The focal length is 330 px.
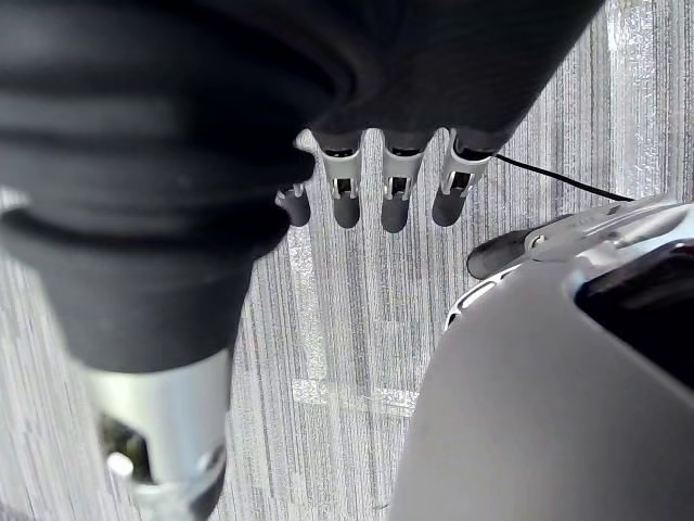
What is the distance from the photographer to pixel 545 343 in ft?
0.34

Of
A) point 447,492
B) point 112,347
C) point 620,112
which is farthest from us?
point 620,112

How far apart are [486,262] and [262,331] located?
487 millimetres

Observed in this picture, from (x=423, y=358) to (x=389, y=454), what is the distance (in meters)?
0.23

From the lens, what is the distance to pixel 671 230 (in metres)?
0.15

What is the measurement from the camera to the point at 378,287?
0.64 metres

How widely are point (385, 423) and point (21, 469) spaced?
1.26m

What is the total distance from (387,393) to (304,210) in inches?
23.15

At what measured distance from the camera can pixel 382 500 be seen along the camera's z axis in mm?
710

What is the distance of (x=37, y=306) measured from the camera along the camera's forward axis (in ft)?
3.03

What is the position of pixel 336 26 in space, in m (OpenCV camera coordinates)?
(0.000, -0.036, 0.048)

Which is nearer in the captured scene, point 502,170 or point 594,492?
point 594,492

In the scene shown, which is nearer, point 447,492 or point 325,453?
point 447,492

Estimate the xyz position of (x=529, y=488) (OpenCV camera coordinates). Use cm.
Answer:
(4.8, 5.4, 8.1)

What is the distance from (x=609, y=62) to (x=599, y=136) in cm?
11.1

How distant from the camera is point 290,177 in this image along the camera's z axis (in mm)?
60

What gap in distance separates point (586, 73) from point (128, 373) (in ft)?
2.31

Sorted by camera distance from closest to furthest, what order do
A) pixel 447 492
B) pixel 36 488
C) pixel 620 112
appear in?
1. pixel 447 492
2. pixel 620 112
3. pixel 36 488

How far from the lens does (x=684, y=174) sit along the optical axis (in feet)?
1.61

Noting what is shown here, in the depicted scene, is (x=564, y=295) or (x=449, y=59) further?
(x=564, y=295)

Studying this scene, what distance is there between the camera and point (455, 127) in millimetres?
82

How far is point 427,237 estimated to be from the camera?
0.60 meters

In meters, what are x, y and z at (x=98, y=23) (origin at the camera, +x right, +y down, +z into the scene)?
(-0.026, -0.027, 0.035)
